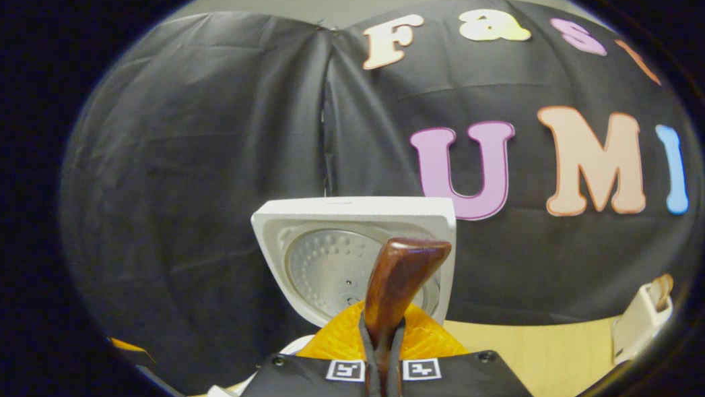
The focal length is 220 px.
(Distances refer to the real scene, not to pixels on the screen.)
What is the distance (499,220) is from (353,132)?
540 millimetres

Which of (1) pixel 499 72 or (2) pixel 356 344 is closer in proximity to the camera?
(2) pixel 356 344

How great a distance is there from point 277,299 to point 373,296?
707 millimetres

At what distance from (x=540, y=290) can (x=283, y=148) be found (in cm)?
91.9

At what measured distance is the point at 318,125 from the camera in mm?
682

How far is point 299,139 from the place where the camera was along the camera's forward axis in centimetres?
67.2

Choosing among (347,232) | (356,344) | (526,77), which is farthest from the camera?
(526,77)

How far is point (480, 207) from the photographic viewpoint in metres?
0.495

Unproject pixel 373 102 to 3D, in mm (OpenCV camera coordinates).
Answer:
(60, -370, 661)

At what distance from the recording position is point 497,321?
0.444 m

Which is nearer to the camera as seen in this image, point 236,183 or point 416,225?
point 416,225

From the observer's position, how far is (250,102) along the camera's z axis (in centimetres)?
55.0

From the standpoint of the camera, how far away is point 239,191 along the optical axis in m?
0.583

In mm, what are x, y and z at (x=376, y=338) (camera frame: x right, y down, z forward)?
(10, 81, 89)

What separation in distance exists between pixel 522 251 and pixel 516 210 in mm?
128

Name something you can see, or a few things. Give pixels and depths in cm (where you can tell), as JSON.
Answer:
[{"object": "white holder", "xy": [638, 321]}, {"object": "lid", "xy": [328, 253], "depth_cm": 21.1}, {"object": "handle", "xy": [402, 280], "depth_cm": 8.3}]

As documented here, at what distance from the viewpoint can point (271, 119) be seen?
0.627 metres

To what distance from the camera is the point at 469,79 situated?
460 millimetres
